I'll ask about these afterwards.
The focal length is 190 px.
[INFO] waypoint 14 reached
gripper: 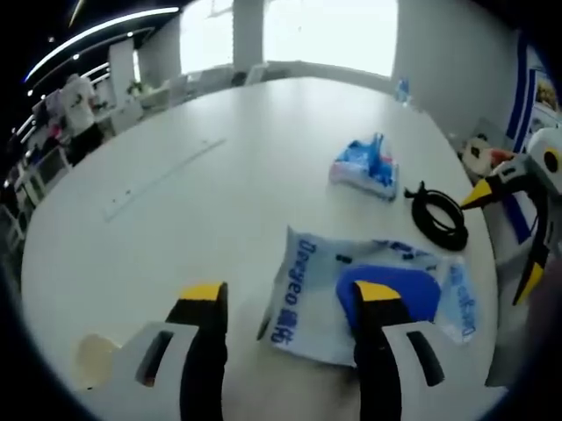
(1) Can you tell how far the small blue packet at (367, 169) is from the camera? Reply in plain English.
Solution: The z-distance from the camera to the small blue packet at (367, 169) is 22.6 cm.
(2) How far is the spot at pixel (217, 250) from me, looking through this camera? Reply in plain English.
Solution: The depth of the spot at pixel (217, 250) is 17.5 cm.
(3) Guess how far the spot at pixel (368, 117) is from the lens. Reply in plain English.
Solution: From the lens, the spot at pixel (368, 117) is about 54.0 cm away.
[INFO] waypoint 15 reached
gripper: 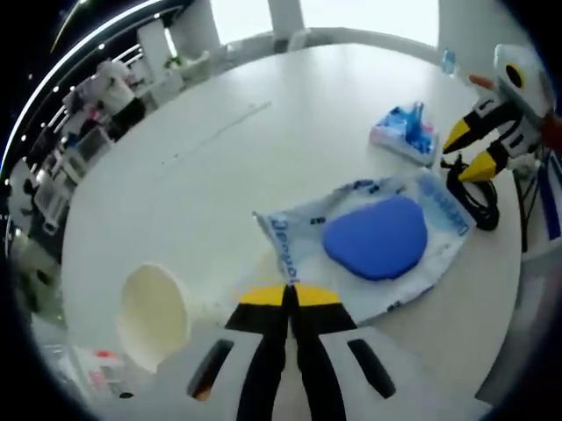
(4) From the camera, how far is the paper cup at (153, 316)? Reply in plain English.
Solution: The distance between the lens and the paper cup at (153, 316) is 7.8 cm.
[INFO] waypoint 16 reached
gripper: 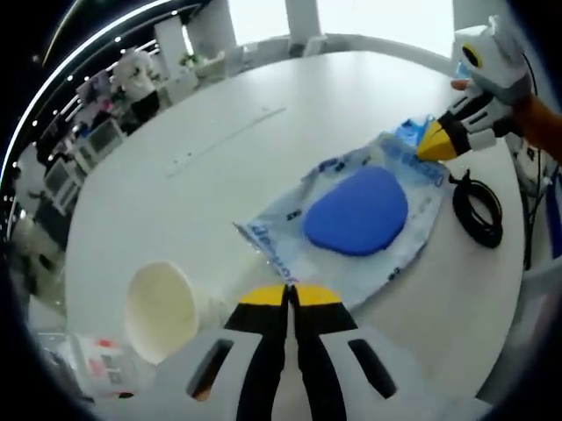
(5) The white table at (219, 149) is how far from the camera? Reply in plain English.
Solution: In this image, the depth of the white table at (219, 149) is roughly 31.3 cm.
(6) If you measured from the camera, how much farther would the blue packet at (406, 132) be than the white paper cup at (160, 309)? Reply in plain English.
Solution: Compared with the white paper cup at (160, 309), the blue packet at (406, 132) is farther from the lens by 17.8 cm.
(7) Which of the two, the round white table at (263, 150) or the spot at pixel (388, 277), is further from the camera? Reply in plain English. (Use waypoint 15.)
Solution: Of the round white table at (263, 150) and the spot at pixel (388, 277), the more distant from the viewpoint is the round white table at (263, 150).
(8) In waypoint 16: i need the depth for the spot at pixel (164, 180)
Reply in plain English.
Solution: By my estimate, the spot at pixel (164, 180) is 28.9 cm from the camera.
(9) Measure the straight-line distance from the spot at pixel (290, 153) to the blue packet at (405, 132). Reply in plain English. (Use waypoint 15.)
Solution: The distance from the spot at pixel (290, 153) to the blue packet at (405, 132) is 16.4 cm.
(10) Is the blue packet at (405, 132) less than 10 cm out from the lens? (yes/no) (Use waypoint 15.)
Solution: No
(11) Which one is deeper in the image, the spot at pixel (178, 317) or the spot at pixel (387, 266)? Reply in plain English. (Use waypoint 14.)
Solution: When the spot at pixel (387, 266) and the spot at pixel (178, 317) are compared by camera distance, the farther is the spot at pixel (387, 266).
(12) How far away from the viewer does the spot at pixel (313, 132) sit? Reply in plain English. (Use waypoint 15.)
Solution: Looking through the camera, the spot at pixel (313, 132) is about 27.8 cm away.
